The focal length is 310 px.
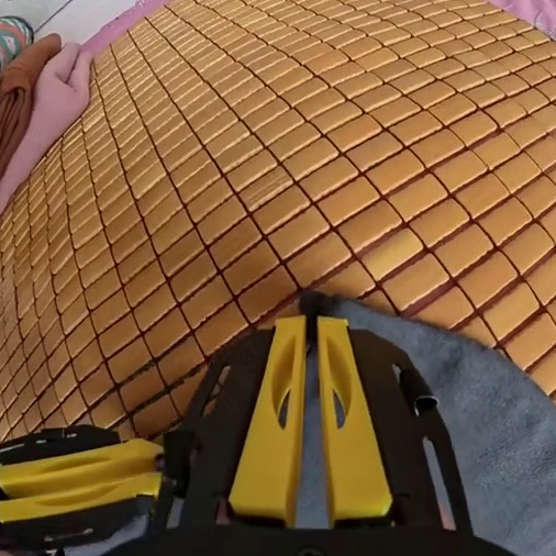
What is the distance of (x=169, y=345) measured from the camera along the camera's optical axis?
21.0 centimetres

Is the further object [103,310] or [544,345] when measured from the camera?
[103,310]

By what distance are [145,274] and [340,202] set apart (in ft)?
0.518

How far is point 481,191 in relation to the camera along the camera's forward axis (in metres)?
0.183

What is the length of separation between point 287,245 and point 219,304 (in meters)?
0.061

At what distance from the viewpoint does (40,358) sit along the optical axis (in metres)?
0.254

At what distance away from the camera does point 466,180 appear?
188 mm

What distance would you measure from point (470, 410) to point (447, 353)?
0.037 metres

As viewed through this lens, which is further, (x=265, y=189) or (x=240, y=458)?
(x=265, y=189)

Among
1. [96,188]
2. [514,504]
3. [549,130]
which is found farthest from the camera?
[96,188]

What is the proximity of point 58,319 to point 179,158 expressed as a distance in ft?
0.618

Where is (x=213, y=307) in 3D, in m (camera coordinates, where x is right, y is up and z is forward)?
(-0.044, -0.019, 0.209)

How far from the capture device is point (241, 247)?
0.216 m

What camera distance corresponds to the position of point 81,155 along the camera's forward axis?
0.335 meters

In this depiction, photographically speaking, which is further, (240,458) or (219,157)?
(219,157)

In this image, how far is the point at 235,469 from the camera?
6.2 cm

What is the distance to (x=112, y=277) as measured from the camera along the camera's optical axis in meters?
0.248

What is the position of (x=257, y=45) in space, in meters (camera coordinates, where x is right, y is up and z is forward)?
(-0.029, 0.266, 0.303)

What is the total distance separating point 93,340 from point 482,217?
312 mm

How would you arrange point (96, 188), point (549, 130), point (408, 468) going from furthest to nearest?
1. point (96, 188)
2. point (549, 130)
3. point (408, 468)

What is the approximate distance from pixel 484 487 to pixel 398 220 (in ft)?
0.581

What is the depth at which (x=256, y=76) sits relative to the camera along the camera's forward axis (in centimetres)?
28.2

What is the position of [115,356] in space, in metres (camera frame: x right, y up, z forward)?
(-0.130, -0.058, 0.222)
